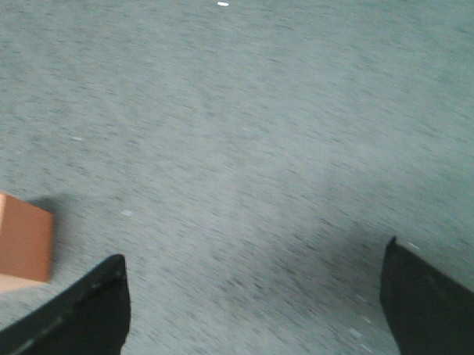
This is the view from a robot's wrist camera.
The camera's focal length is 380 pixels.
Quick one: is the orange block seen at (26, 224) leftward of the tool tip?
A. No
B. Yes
B.
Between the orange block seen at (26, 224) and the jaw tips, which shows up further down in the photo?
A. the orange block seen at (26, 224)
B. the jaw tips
B.
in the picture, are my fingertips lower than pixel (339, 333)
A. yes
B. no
B.
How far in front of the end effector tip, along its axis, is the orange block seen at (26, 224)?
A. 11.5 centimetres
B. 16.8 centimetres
B.
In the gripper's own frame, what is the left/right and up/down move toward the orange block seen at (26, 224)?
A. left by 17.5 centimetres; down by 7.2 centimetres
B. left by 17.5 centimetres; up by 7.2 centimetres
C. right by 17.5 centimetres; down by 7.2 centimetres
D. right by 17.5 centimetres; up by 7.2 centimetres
A.
